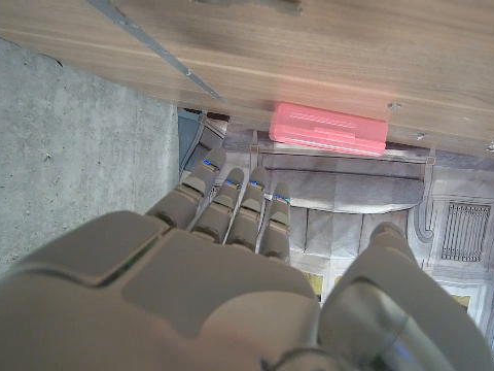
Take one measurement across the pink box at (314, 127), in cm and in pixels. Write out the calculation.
Real span ≈ 20.4 cm
Opposite edges: (272, 120), (385, 139)
Apparent span = sqrt((385 - 272)^2 + (139 - 120)^2) = 115 px
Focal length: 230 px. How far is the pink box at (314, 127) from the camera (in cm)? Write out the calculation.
Distance from the camera = focal length * real span / apparent span = 230 * 20.4 / 115 = 40.8 cm
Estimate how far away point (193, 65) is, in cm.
25.7
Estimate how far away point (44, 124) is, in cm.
34.7
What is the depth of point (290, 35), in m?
0.153
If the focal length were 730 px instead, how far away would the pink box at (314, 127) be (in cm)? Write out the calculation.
Distance from the camera = focal length * real span / apparent span = 730 * 20.4 / 115 = 129.5 cm
